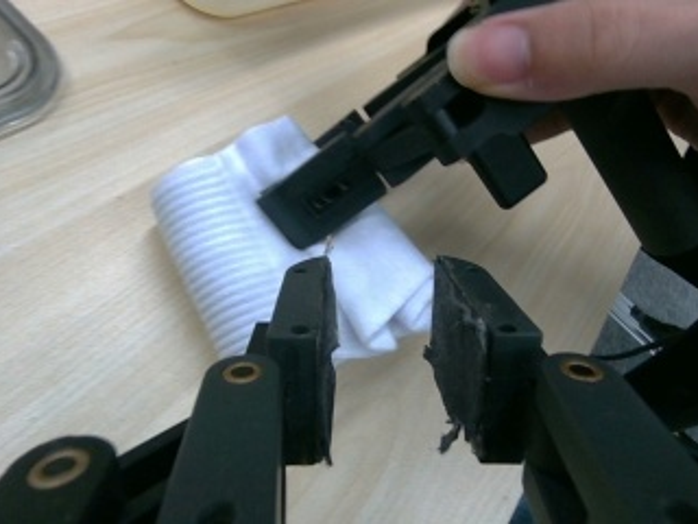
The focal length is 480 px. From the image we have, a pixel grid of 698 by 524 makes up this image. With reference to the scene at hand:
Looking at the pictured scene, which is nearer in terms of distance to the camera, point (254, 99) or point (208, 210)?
point (208, 210)

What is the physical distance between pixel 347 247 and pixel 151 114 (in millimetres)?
107

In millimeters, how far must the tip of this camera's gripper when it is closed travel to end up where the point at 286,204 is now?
61

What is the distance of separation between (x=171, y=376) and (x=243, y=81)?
0.144 meters

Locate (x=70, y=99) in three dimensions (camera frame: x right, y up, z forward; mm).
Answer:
(-112, 65, 188)

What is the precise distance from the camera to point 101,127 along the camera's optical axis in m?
0.188

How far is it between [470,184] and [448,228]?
3.7 cm

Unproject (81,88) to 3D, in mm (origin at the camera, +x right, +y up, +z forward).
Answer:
(-110, 71, 192)

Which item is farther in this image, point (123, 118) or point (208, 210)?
point (123, 118)

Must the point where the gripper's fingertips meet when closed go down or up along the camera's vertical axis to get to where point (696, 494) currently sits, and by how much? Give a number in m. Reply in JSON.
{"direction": "down", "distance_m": 0.016}

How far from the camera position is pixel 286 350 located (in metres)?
0.074

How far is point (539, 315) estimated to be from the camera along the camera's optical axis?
0.236m

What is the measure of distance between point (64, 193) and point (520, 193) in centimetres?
16.2

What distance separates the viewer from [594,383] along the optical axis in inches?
2.61

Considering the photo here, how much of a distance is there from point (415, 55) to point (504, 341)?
10.33 inches

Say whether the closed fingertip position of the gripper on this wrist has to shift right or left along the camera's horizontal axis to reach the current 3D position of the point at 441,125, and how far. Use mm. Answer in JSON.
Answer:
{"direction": "right", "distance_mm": 18}

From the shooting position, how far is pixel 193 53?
22.4 centimetres

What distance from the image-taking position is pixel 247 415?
0.199 feet

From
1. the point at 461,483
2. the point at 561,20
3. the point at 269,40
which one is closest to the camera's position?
the point at 561,20

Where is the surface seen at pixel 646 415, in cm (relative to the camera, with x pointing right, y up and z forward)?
(3.8, -2.0, 6.0)

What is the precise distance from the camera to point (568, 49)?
11.4 cm

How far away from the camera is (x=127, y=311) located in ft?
0.527

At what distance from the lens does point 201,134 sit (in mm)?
205

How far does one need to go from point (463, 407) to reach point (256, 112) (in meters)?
0.180

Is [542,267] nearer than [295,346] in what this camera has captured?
No

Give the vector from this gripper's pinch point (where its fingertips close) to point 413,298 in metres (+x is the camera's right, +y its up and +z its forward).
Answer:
(0.014, -0.005, 0.050)

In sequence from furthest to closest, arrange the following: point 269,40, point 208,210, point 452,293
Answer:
point 269,40 > point 208,210 > point 452,293
